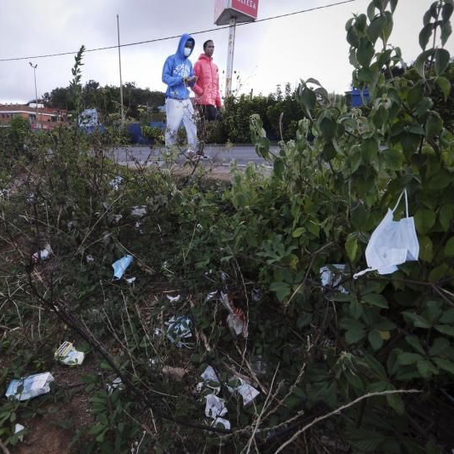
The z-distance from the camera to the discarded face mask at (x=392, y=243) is 0.609 meters.
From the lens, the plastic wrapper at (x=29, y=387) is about 0.978 meters away.
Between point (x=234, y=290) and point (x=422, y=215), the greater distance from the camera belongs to point (x=234, y=290).
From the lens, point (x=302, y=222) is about 0.889 meters away.
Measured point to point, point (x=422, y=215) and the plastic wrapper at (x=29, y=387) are 0.988 meters apart.
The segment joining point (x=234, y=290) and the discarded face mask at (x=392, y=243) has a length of 0.507 meters.
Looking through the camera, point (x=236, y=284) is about 1.010 meters away.
